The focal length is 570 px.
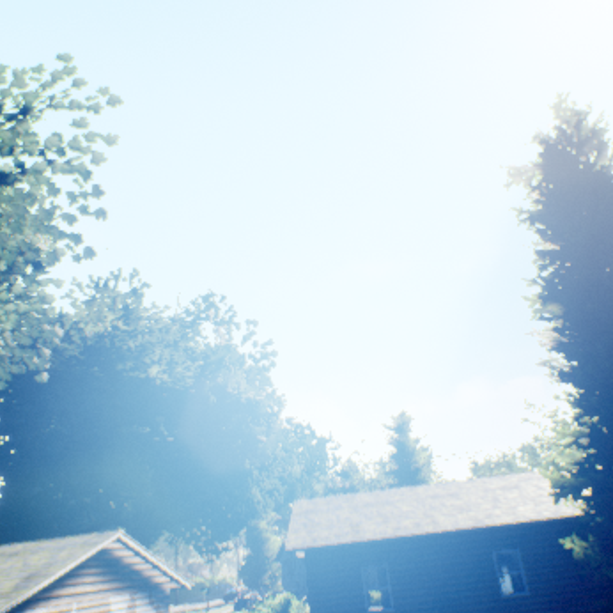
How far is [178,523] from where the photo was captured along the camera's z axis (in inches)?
1526

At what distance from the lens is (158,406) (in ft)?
111

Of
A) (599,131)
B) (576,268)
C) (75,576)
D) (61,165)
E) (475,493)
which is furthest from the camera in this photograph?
(475,493)

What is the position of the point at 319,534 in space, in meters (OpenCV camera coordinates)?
(0.54, 8.84, 21.67)

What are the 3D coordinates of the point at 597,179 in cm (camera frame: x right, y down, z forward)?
(1065, -457, 2060)

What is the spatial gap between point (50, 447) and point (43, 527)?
594 centimetres

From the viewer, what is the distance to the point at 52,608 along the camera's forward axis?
1768 centimetres

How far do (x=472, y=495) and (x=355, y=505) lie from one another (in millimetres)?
5127

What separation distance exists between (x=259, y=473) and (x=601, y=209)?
2548 cm

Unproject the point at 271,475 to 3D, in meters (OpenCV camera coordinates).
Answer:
(-2.23, 11.19, 37.01)

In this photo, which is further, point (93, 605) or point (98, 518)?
point (98, 518)

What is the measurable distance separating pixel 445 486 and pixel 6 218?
21471mm

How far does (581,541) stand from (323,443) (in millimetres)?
26591

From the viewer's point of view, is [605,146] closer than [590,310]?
No

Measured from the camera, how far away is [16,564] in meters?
19.0

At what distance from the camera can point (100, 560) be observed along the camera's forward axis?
2049 cm

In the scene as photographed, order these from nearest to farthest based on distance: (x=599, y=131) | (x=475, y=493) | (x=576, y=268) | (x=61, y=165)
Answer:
(x=61, y=165), (x=576, y=268), (x=599, y=131), (x=475, y=493)

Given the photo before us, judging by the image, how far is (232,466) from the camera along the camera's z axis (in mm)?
37172

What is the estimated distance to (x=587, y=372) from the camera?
64.0 feet

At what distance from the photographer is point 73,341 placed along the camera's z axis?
37.4 meters

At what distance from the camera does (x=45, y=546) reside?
2062 cm

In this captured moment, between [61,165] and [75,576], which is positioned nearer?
[61,165]

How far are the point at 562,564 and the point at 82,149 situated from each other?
21239mm
